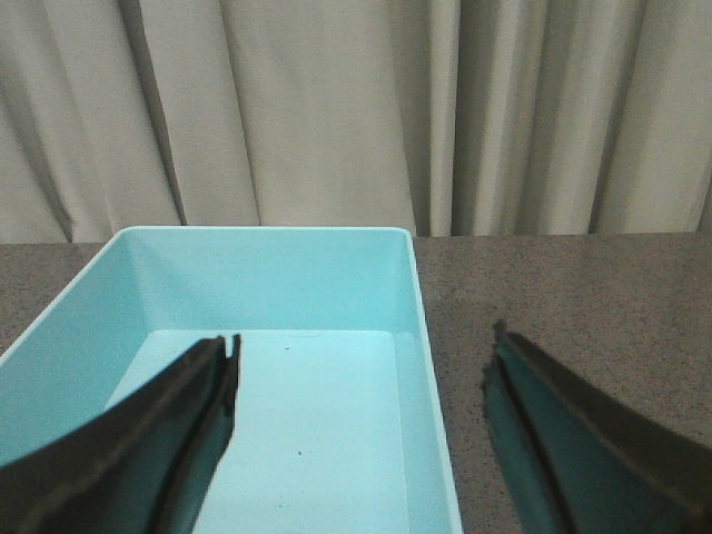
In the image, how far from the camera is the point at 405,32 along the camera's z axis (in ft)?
1.962

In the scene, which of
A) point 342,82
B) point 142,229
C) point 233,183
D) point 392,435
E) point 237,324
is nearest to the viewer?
point 392,435

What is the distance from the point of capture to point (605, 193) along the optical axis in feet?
2.293

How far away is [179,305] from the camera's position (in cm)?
48.6

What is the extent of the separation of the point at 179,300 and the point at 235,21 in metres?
0.306

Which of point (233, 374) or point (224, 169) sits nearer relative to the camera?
point (233, 374)

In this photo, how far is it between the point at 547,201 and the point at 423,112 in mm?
200

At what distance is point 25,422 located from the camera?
12.61 inches

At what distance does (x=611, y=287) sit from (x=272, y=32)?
44.9 cm

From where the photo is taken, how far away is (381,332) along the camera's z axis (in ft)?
1.617

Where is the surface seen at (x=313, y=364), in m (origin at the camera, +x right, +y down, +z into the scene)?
(-0.036, 0.102, 0.454)

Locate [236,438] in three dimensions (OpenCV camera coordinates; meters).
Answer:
(-0.085, 0.138, 0.386)

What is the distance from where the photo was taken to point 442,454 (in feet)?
0.795

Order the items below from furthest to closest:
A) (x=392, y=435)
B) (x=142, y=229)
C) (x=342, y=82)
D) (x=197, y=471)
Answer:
1. (x=342, y=82)
2. (x=142, y=229)
3. (x=392, y=435)
4. (x=197, y=471)

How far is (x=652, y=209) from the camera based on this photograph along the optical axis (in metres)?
0.681

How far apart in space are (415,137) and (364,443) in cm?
38.2

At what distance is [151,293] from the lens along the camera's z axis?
0.481 m

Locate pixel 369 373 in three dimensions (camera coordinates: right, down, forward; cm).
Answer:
(1.1, 10.7, 44.4)

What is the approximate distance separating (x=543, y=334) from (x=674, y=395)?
11.1cm

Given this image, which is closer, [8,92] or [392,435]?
[392,435]

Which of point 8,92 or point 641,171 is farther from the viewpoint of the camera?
point 641,171

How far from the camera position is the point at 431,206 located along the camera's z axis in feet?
2.237

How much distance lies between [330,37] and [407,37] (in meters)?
0.089
